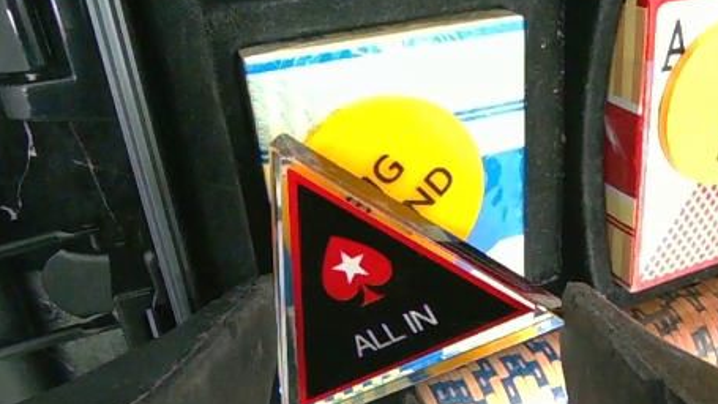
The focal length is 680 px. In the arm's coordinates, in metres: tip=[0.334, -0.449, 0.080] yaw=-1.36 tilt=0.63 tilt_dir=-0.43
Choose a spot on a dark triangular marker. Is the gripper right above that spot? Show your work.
Dark triangular marker: pixel (400, 303)
Going straight down, the gripper lands at: (417, 297)
Error right in the image ≈ -0.006 m
Error up in the image ≈ 0.001 m
Image right, in the arm's axes = (cos(yaw), sin(yaw)) = (cos(-1.36), sin(-1.36)) = (0.209, -0.978)
Image up, in the arm's axes = (-sin(yaw), cos(yaw)) = (0.978, 0.209)
Move = error right × image right + error up × image up = -0.006 × (0.209, -0.978) + 0.001 × (0.978, 0.209) = (0.000, 0.006) m
New position = tip + move = (0.334, -0.449) + (0.000, 0.006) = (0.334, -0.443) m
Distance to move = √(0.000² + 0.006²) = 0.006 m
Lined up (within 0.02 m)? 0.006 < 0.02, so yes
